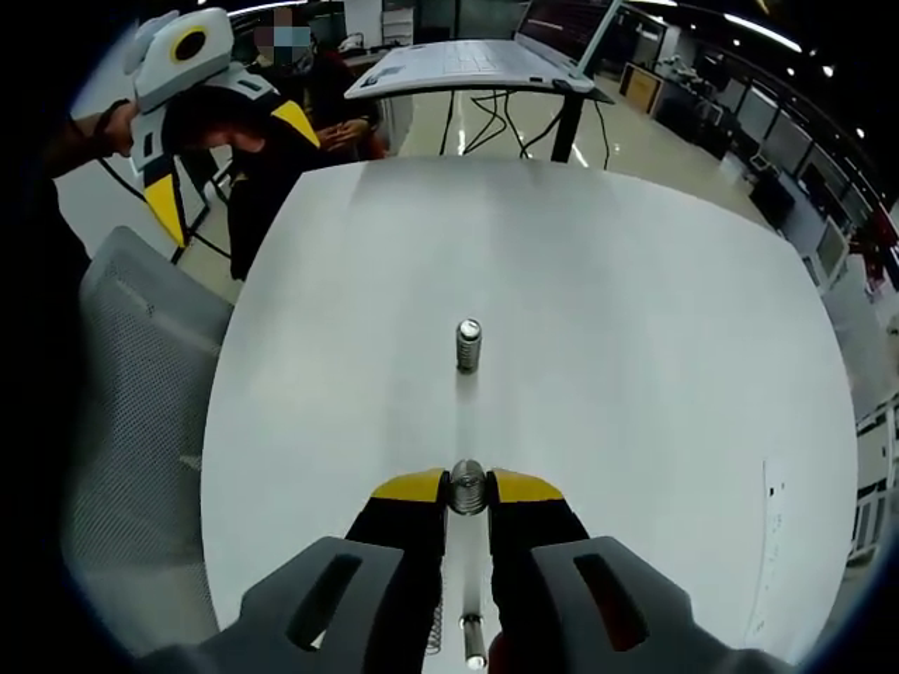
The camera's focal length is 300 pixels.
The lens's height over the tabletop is 20.9 cm.
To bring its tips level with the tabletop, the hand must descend 6.9 cm.
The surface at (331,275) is 0.0 cm above the tabletop.
